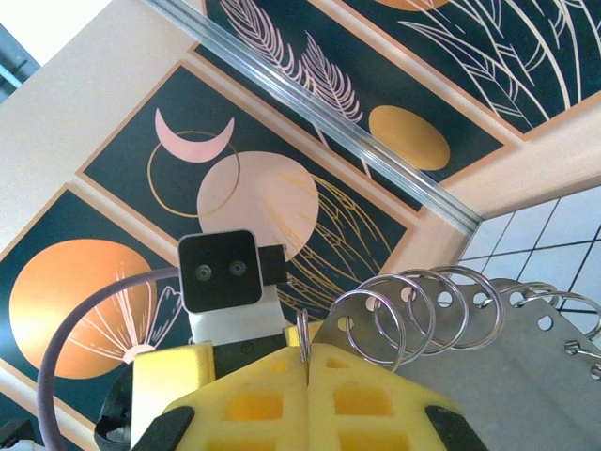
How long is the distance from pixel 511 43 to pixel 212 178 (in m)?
0.56

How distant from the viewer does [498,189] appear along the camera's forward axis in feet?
2.25

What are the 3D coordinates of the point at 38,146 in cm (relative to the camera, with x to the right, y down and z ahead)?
(-51.3, -16.4, 72.1)

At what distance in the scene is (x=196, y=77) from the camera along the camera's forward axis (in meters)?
0.80

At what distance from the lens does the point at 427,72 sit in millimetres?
556

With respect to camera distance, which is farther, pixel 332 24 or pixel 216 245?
pixel 332 24

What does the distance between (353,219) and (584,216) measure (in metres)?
0.41

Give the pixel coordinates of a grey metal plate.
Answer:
[488,367]

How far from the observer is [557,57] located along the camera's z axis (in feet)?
1.39

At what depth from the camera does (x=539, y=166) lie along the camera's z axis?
1.896 ft

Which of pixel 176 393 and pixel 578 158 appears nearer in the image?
pixel 176 393

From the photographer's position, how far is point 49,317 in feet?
2.23

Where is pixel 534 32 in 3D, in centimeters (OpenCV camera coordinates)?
(26.5, -22.3, 41.5)

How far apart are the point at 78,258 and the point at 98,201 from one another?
116 millimetres

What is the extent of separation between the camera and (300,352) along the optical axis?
0.277ft

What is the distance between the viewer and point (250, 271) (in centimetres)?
19.6

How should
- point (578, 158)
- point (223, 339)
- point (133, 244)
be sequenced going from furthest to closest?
point (133, 244) > point (578, 158) > point (223, 339)

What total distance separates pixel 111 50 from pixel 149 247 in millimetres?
426
